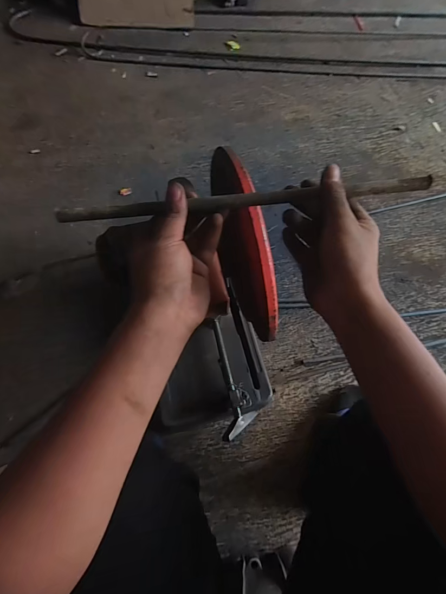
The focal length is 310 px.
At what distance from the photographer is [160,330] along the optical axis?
0.234m

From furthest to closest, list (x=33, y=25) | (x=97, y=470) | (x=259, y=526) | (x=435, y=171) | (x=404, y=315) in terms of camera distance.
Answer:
(x=33, y=25)
(x=435, y=171)
(x=404, y=315)
(x=259, y=526)
(x=97, y=470)

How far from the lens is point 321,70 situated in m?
1.371

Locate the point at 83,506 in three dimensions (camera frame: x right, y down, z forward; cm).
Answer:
(-10.0, 15.0, 22.1)

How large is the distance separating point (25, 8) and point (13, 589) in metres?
2.119

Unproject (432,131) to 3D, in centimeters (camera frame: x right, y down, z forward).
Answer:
(81.4, -64.4, 118.2)

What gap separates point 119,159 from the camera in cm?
107.8

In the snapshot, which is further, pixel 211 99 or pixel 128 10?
pixel 128 10

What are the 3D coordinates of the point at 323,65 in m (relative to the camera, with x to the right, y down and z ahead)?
(0.457, -1.058, 1.385)

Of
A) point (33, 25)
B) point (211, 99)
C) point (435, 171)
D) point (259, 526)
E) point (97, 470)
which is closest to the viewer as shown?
point (97, 470)

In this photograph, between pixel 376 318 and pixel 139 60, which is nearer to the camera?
pixel 376 318

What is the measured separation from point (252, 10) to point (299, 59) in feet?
1.649

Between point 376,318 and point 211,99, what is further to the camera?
point 211,99

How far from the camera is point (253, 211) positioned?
1.320ft

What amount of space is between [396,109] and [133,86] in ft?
3.571

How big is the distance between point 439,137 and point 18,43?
180.5 cm

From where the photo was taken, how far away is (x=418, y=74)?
1.380 meters

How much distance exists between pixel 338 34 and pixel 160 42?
856mm

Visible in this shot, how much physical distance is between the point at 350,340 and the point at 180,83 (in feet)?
4.673

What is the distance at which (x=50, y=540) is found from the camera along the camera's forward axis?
20.8cm

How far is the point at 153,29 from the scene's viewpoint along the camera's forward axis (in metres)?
1.457

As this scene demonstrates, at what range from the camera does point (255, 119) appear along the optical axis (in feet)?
3.895

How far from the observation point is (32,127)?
44.79 inches
